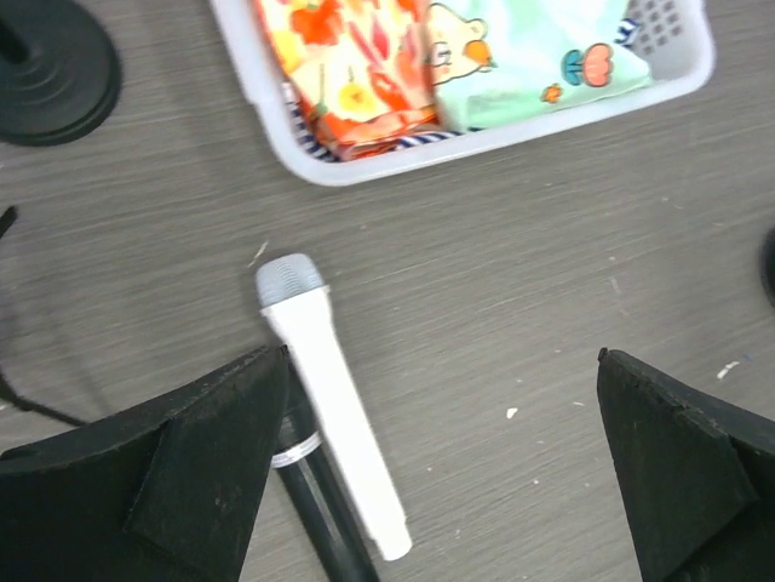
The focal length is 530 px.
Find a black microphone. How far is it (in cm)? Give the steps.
Position in the image: (302, 467)
Endpoints: (287, 490), (333, 473)
Apparent span = sqrt((333 - 287)^2 + (490 - 473)^2) = 49 px
True span: about 3.2 cm
Depth = focal length * true span / apparent span = 530 * 3.2 / 49 = 34.6 cm
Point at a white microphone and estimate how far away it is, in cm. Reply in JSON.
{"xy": [291, 285], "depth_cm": 35.7}
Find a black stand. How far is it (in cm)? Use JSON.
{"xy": [28, 60], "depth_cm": 34.6}
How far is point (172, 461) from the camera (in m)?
0.09
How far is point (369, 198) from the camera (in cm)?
42.4
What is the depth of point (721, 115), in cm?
54.0
